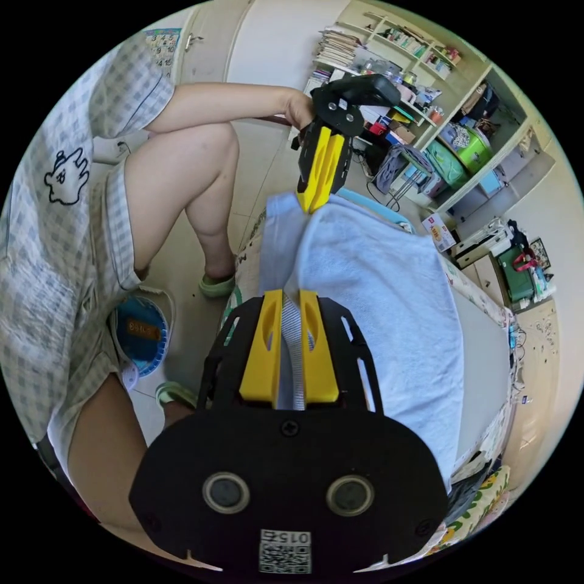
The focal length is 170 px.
**Depth ordering question: the surface at x=428, y=205 in front of the surface at x=364, y=188 relative to the camera? Answer yes or no.**
No

**Quick one: depth of the surface at x=418, y=200?**
About 1.73 m

**Is the surface at x=390, y=157 farther from the camera than the surface at x=421, y=217? Answer yes or no.**
No

**how far between the surface at x=418, y=200 and the surface at x=390, y=157**
About 0.93 m

**Could you work out the distance between the surface at x=364, y=188 and the surface at x=421, y=217?**
About 0.91 m

